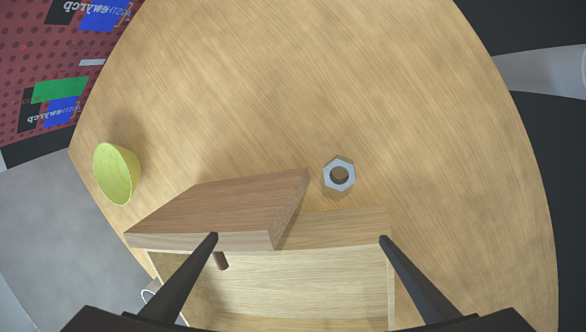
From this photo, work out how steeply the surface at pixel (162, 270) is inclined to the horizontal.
90°
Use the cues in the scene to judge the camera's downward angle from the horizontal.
67°
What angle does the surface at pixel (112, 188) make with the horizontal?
63°
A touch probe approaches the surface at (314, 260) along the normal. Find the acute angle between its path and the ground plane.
90°
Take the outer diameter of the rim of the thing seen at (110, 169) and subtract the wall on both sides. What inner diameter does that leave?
11.7 centimeters
